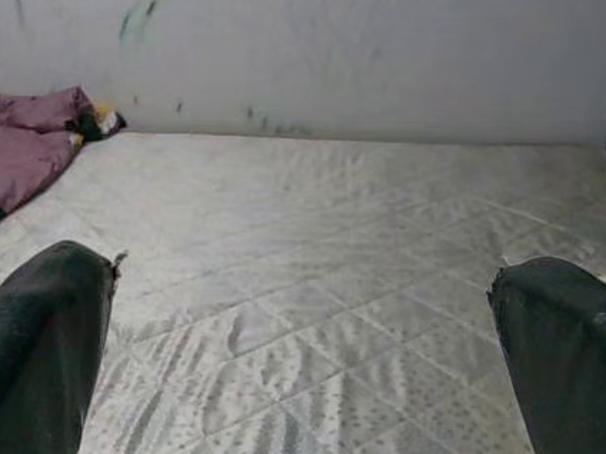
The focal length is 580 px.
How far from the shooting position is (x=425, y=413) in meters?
0.615

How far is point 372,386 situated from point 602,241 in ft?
1.729

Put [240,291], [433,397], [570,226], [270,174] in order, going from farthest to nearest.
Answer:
[270,174]
[570,226]
[240,291]
[433,397]

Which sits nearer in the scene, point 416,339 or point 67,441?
point 67,441

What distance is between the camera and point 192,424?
58.9 centimetres

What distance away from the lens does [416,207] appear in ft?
3.485

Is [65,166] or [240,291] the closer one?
[240,291]

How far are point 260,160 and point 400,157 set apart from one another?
302 millimetres

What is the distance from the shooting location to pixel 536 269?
99mm

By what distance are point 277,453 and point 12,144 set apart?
1021 millimetres

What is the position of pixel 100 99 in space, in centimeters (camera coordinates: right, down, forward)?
(-51.2, -32.2, 144.9)

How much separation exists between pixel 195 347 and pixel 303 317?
0.148 metres

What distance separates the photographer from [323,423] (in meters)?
0.597

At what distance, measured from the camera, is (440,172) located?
1213 mm

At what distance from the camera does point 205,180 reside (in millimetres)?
1169

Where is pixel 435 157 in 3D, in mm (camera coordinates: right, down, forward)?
(279, -147, 1284)

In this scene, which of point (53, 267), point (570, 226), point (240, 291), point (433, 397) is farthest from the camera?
point (570, 226)

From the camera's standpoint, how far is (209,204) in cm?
106.5

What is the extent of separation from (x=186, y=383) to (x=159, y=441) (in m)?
0.086

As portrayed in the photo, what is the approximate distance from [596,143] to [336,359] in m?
0.945

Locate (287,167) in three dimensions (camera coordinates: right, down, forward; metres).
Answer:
(-0.035, -0.123, 1.235)

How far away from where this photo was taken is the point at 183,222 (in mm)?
1004

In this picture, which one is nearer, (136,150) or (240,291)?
(240,291)
